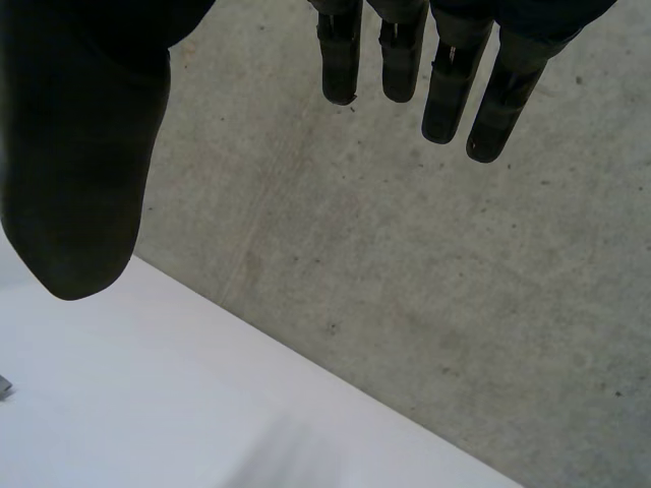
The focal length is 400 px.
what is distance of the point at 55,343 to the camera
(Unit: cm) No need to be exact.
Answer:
48 cm
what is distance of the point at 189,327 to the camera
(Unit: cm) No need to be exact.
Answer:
64 cm
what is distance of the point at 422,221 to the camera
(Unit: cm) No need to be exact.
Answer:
65 cm
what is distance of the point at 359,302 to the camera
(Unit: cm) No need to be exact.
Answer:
69 cm
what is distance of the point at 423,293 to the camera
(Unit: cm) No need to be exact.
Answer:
66 cm
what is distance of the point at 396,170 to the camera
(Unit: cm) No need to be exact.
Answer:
66 cm
